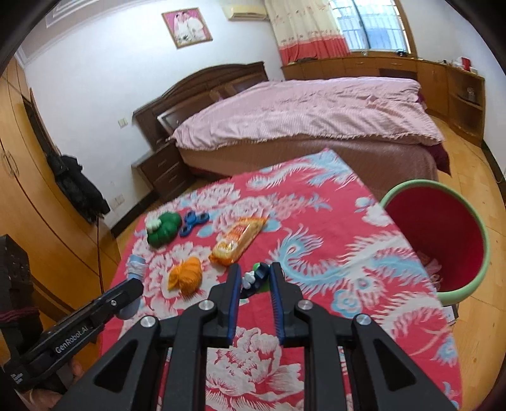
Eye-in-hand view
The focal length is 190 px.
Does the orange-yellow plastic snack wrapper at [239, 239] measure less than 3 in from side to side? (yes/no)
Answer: yes
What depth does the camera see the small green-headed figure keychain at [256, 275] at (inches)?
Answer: 5.0
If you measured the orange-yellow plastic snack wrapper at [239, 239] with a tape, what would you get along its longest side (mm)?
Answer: 94
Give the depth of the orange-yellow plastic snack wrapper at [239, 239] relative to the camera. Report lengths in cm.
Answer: 28.7
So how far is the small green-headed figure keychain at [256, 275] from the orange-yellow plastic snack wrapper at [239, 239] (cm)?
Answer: 16.3
